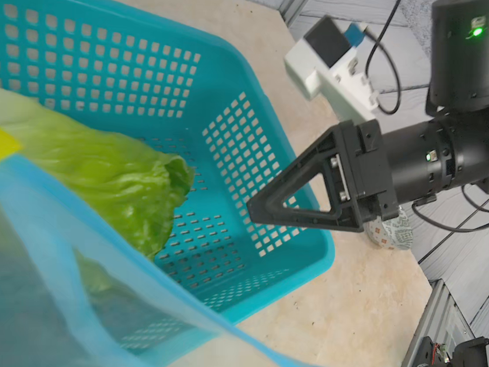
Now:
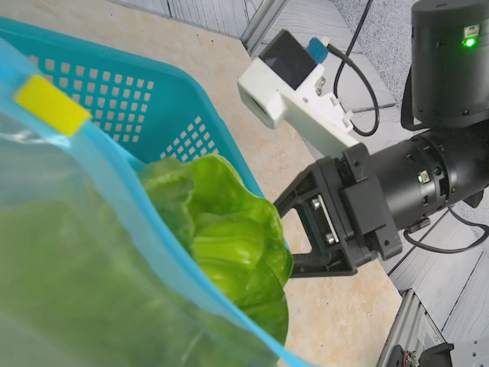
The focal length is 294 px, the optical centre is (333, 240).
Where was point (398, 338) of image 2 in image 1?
[427, 329]
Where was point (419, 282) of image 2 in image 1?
[450, 273]
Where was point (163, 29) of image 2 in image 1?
out of view
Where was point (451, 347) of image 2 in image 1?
[487, 341]
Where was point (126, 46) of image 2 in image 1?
[168, 16]
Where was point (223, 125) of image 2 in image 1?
[268, 102]
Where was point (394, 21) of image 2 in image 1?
out of view
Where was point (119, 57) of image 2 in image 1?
[169, 27]
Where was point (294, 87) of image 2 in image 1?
moved
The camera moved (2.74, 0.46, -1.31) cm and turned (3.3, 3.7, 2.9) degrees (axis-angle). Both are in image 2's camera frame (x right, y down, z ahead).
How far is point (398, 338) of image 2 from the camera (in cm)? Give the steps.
Same point in image 1: (427, 329)
Lens distortion: small, but non-square pixels can throw off triangulation
Estimated depth: about 62.2 cm
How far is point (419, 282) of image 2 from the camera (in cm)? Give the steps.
Same point in image 1: (450, 273)
Lens distortion: small
Without the rotation = (450, 273) rotated by (-3.3, -3.7, -2.9) degrees = (431, 284)
Disparity in x = 431 - 419 = 12 px
Pixels from centre = 431 - 333 = 98 px
Depth = (focal length * move right - pixels from centre * move ahead) / disparity = (294 * 2.74 - 98 * (-1.31)) / 12 = (805.56 - (-128.38)) / 12 = 933.94 / 12 = 77.8 cm
